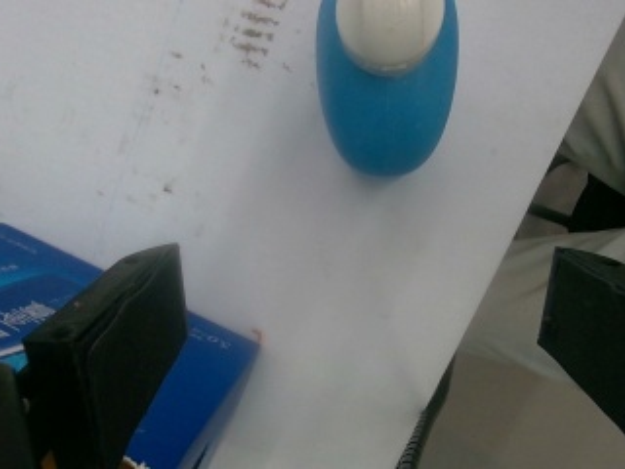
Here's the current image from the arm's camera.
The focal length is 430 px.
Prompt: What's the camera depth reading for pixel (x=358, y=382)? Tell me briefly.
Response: Pixel (x=358, y=382) sits about 33.6 centimetres away.

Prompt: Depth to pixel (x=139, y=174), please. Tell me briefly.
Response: I'd estimate 34.1 centimetres.

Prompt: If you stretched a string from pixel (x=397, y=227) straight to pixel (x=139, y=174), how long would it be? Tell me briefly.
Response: approx 20.8 centimetres

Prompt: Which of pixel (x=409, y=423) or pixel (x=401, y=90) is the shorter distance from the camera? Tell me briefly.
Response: pixel (x=401, y=90)

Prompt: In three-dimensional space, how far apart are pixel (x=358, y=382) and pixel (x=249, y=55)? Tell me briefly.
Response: roughly 26.6 centimetres

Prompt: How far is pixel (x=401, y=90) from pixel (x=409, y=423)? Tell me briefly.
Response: Somewhere around 28.1 centimetres.

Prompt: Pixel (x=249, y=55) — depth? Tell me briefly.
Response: It's roughly 31.9 centimetres from the lens.

